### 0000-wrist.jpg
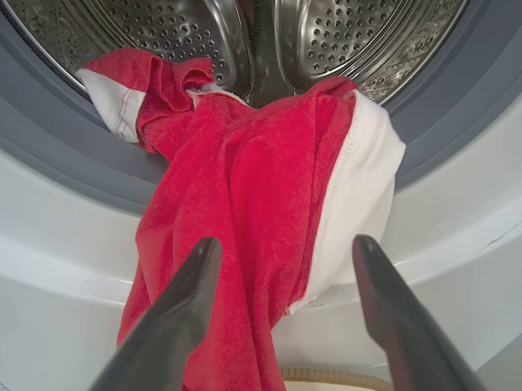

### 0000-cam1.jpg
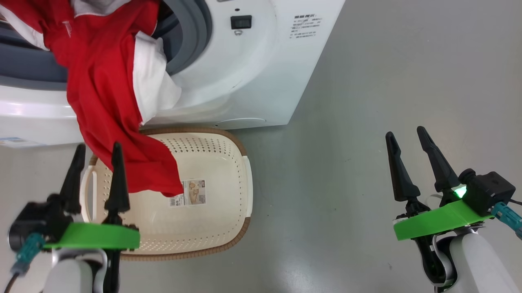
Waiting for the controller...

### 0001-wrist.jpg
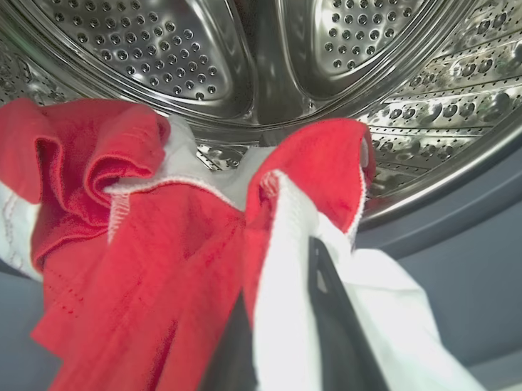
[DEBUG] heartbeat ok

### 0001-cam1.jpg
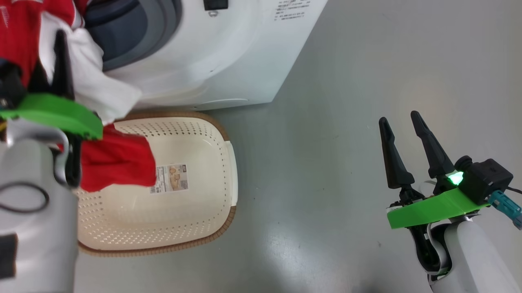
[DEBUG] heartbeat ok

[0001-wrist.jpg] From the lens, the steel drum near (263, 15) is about 35.9 centimeters away.
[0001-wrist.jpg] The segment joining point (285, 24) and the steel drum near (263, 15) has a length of 2.4 centimeters.
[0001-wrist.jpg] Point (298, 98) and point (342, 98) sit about 5.0 centimeters from each other.
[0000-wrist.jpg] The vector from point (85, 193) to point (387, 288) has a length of 20.6 centimeters.
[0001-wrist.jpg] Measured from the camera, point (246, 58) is 39.2 centimeters away.
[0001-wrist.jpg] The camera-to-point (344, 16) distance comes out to 36.0 centimeters.
